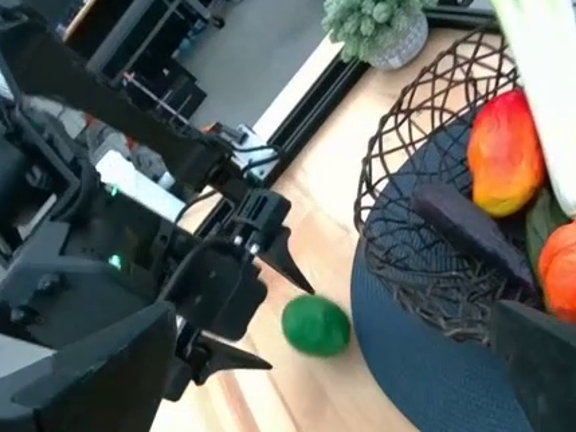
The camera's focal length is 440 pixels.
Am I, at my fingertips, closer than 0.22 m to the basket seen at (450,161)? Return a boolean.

false

